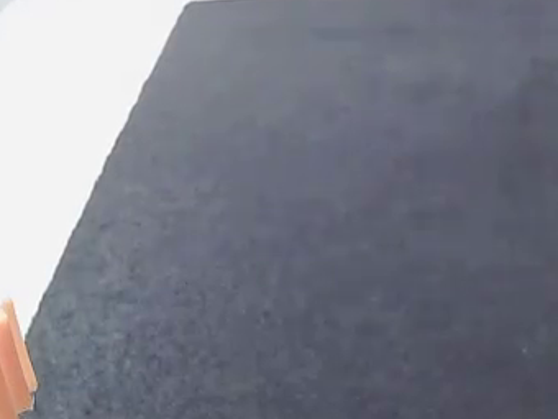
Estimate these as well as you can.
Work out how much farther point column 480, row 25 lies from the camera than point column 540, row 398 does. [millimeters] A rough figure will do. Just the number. 440
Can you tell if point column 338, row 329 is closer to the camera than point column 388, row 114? yes
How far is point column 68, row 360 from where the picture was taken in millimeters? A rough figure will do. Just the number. 441
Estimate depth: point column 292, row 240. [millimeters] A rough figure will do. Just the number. 524
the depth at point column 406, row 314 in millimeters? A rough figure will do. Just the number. 452
